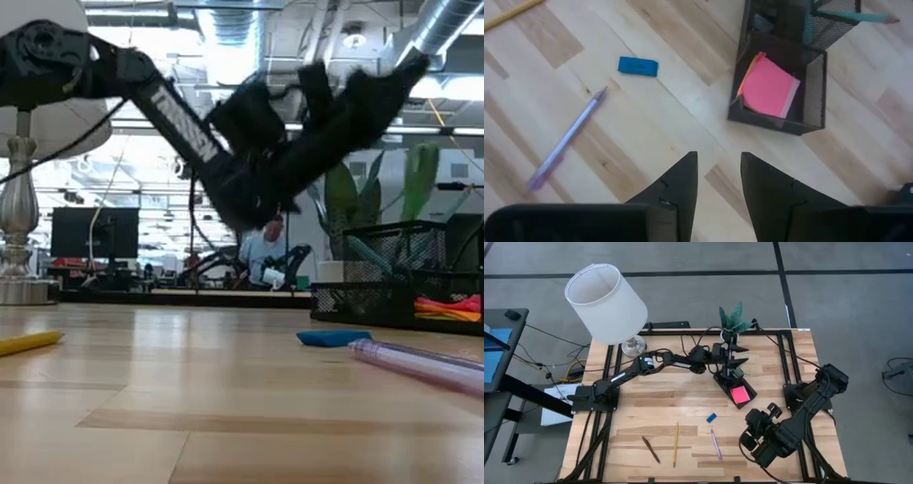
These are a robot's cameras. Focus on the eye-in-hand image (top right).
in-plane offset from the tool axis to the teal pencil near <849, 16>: right: 146 millimetres, up: 80 millimetres
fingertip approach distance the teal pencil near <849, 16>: 156 millimetres
